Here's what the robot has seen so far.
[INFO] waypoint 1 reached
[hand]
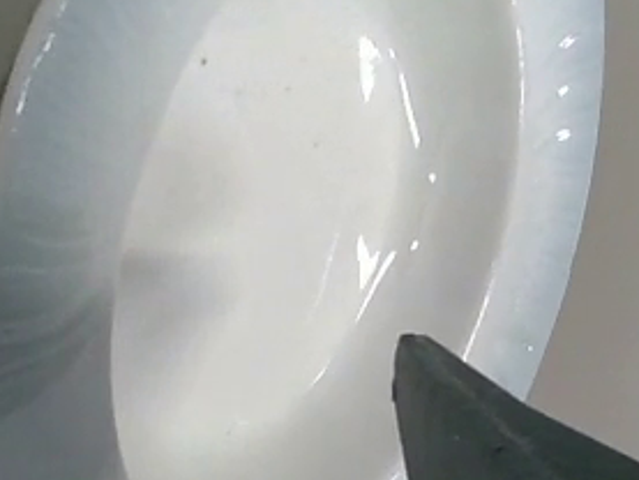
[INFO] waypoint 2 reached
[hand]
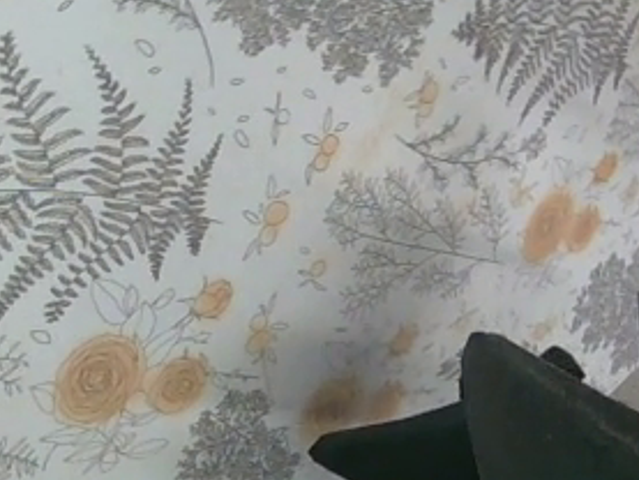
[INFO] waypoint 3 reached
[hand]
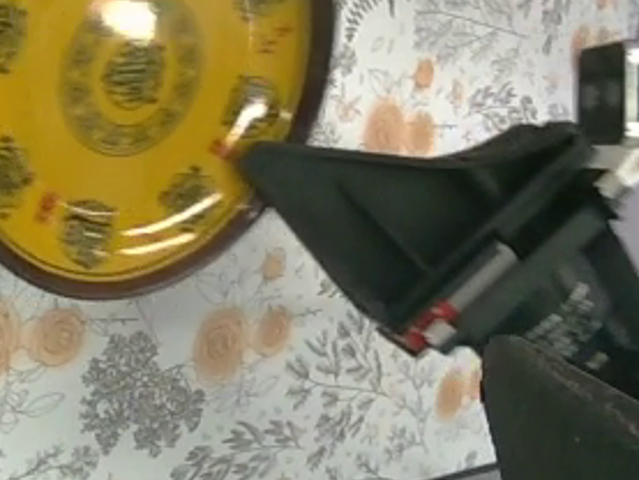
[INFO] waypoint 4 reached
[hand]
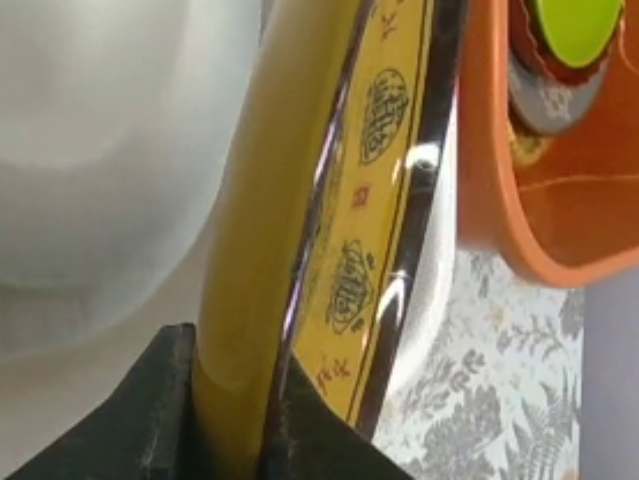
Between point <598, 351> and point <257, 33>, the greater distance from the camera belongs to point <598, 351>.
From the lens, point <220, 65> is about 282 mm away.
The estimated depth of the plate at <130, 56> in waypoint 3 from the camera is 281 mm.
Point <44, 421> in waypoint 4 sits 223 mm from the camera.
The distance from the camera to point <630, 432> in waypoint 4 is 838 mm.
